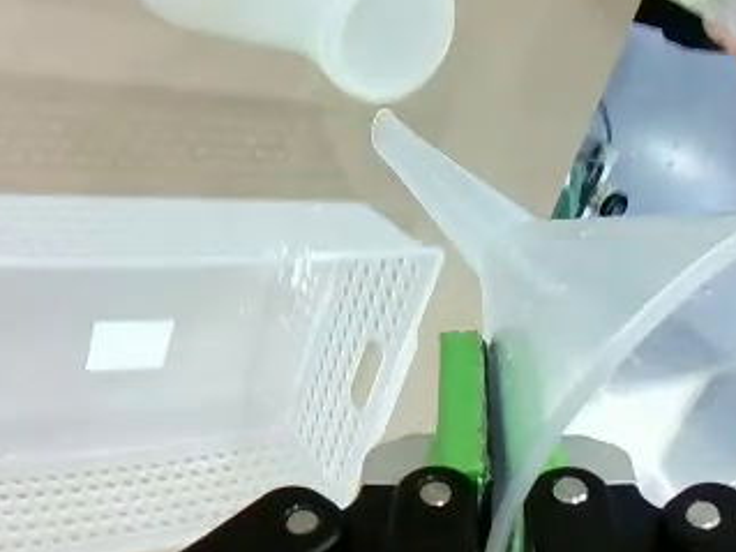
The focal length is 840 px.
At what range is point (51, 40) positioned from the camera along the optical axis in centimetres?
36.2

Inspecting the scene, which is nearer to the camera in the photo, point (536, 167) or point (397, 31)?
point (397, 31)

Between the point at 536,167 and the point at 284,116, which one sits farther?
the point at 536,167

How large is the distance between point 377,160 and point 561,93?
0.488 ft

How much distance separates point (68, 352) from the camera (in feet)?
1.520

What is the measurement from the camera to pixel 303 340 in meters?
0.559

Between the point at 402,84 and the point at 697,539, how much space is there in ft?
0.652

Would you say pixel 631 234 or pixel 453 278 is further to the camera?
pixel 453 278

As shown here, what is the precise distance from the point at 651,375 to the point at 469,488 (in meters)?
0.070

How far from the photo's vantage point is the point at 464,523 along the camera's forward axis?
10.1cm

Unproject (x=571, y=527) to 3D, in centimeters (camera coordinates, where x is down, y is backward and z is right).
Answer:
(3.1, -9.8, 2.4)

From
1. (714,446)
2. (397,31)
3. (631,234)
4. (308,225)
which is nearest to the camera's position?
(631,234)

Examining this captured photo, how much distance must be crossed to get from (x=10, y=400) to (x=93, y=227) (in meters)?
0.142

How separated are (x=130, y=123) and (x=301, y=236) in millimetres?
108

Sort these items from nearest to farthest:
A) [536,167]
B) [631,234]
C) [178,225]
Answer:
[631,234], [178,225], [536,167]

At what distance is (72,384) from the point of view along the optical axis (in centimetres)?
47.8

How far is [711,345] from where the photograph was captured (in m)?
0.156

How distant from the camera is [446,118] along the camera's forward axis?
0.516 m

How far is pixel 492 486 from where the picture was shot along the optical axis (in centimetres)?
12.2

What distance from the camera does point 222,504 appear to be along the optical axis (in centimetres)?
53.6

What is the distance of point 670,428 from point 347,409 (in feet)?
1.303

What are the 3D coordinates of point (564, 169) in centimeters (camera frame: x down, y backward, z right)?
(-7.8, -60.3, 14.5)

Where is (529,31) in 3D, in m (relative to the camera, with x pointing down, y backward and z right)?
(-0.156, -0.508, 0.102)
